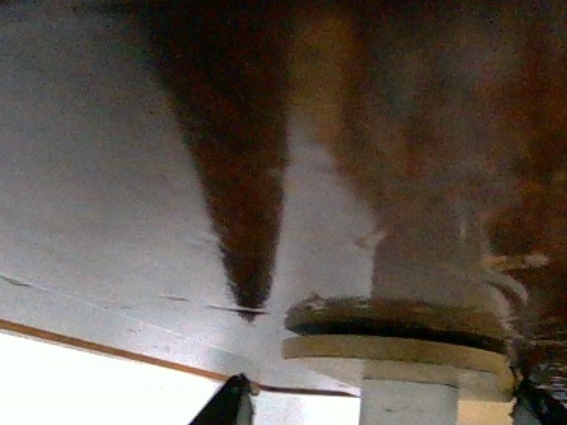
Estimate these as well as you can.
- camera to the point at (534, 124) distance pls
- 3.4 centimetres
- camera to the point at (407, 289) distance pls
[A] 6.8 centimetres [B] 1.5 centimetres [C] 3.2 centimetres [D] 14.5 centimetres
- A
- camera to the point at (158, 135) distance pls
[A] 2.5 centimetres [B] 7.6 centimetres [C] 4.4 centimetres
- C
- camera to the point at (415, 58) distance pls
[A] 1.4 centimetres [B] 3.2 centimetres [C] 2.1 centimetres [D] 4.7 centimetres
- B
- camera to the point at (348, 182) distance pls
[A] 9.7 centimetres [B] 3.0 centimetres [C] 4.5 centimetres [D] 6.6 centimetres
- C
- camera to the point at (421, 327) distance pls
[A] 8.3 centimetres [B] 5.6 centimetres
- A
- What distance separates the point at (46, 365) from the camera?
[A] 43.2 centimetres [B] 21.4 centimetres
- B
